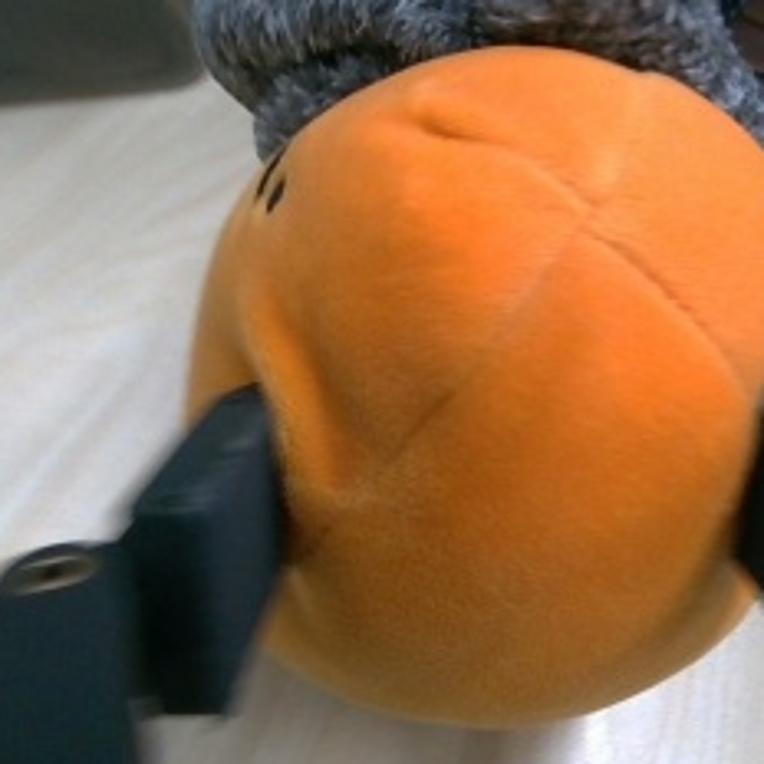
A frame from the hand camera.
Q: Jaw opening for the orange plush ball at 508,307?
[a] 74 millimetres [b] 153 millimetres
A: [a] 74 millimetres
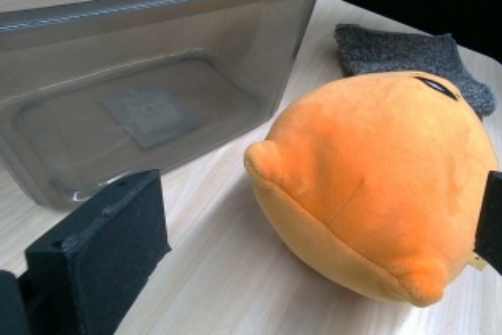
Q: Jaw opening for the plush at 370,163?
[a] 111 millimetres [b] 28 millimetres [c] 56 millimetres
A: [a] 111 millimetres
